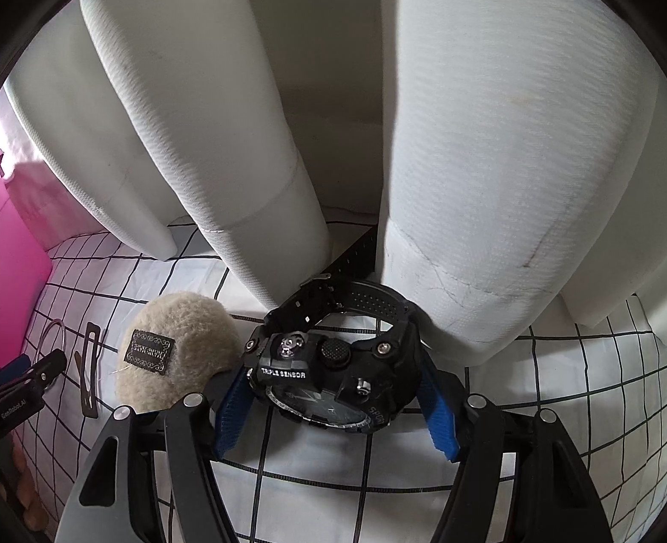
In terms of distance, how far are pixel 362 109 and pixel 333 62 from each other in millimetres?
31

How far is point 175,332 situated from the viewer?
0.295 feet

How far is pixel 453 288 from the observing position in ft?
0.224

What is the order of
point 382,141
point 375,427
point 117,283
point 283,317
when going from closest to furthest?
point 375,427 < point 283,317 < point 382,141 < point 117,283

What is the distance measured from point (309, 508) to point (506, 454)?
96 mm

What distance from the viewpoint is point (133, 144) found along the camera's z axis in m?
0.137

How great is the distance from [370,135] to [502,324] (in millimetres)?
116

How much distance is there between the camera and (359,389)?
6.7 centimetres

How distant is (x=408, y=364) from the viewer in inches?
3.03

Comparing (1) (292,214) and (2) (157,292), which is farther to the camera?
(2) (157,292)

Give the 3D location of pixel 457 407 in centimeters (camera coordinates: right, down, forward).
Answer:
(4.0, 4.3, 6.9)

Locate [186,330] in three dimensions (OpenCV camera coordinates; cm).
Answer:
(-5.9, 2.3, 9.2)

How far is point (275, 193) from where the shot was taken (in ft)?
0.263

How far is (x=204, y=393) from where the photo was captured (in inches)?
3.02

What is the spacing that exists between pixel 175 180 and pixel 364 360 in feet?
0.258

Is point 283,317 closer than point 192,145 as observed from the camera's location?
No

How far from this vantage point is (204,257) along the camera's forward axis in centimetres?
16.3

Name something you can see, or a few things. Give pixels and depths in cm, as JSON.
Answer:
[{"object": "black watch", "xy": [335, 372], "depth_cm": 7.2}]
